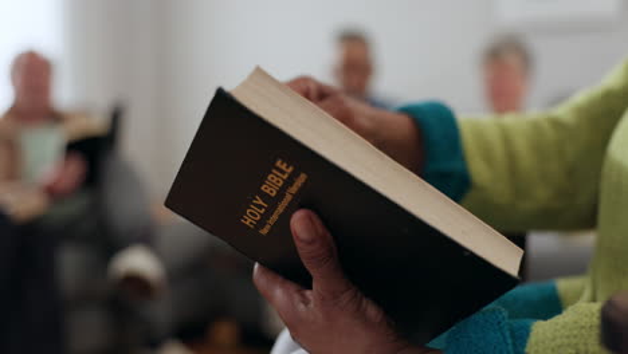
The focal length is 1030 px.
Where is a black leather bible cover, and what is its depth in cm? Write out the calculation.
Location: (357, 217)
Opposite edges: (191, 148), (481, 306)
Size in the image = sqrt((481 - 191)**2 + (306 - 148)**2) = 330 px
True size ~ 20.5 cm
Distance from the camera = focal length * true size / size in the image = 1030 * 20.5 / 330 = 64.0 cm
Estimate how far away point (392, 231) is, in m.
0.62
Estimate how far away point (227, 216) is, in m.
0.67
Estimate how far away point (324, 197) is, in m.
0.63
